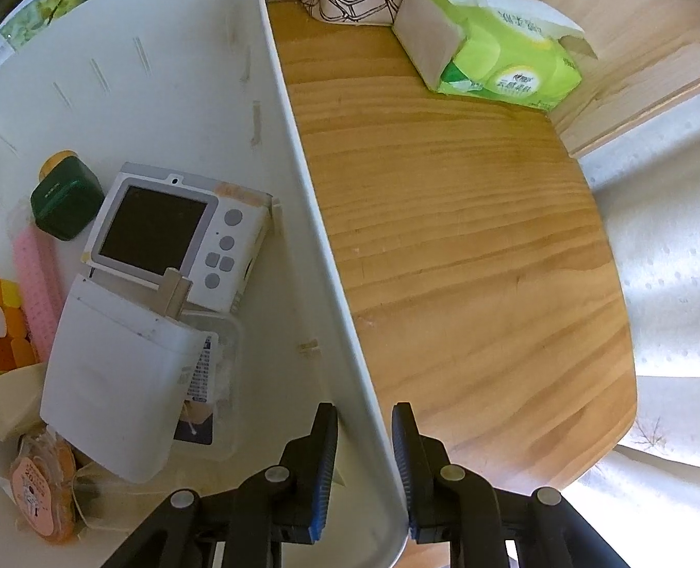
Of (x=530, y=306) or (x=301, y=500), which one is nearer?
(x=301, y=500)

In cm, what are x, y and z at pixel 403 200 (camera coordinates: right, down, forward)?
(3.2, -5.1, 18.6)

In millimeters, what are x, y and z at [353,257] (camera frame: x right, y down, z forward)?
(2, -15, 172)

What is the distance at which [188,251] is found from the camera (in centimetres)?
13.1

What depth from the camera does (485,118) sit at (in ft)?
0.712

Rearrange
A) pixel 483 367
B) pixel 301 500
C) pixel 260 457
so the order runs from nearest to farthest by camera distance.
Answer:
1. pixel 301 500
2. pixel 260 457
3. pixel 483 367

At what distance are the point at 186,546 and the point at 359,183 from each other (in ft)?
0.603

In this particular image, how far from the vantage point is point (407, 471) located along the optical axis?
0.237 ft

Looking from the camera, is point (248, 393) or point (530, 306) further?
point (530, 306)

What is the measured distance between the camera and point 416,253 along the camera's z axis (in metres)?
0.180

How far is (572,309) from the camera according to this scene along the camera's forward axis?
0.201 m

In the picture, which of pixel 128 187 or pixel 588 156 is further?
pixel 588 156

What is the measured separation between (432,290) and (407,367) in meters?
0.046

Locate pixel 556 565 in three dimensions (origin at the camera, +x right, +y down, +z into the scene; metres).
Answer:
(0.041, 0.053, 0.033)

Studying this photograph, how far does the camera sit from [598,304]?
0.209 m

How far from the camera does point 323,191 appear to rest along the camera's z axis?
0.176 metres

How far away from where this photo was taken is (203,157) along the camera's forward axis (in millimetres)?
156

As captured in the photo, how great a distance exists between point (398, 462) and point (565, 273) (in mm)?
206

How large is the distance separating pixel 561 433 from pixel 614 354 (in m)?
0.096

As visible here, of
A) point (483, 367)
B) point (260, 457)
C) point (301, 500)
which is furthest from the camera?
point (483, 367)

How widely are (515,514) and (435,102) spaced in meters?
0.251

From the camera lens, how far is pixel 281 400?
0.134 meters

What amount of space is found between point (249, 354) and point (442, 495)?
3.97 inches
